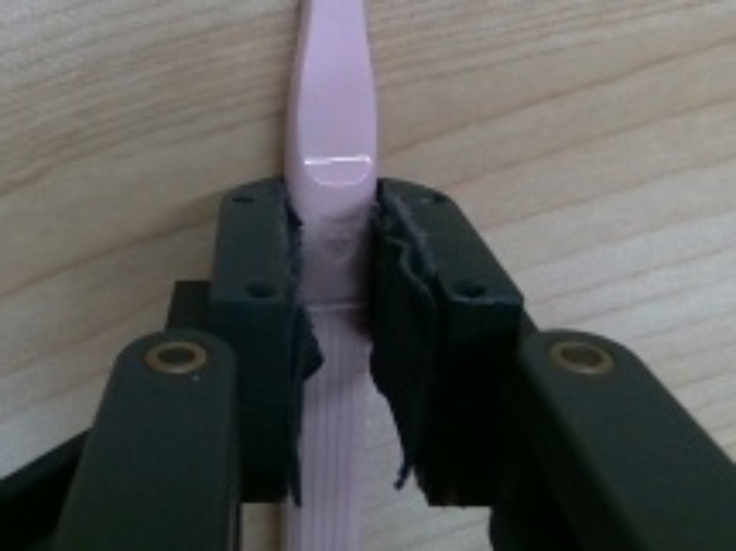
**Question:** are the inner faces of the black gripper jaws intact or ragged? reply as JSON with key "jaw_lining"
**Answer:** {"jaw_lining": "ragged"}

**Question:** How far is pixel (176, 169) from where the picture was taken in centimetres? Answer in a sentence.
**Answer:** Along the camera's viewing axis, pixel (176, 169) is 10.0 centimeters out.

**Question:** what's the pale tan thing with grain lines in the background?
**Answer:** It's a wood or wood-look surface, like a tabletop.

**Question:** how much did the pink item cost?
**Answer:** Can't tell from the photo.

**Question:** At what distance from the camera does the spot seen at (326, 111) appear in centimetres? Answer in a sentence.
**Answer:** In camera coordinates, the spot seen at (326, 111) has a depth of 9.0 centimeters.

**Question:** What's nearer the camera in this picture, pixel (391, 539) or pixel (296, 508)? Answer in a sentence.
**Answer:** Between pixel (391, 539) and pixel (296, 508), the one closer to the camera is pixel (296, 508).

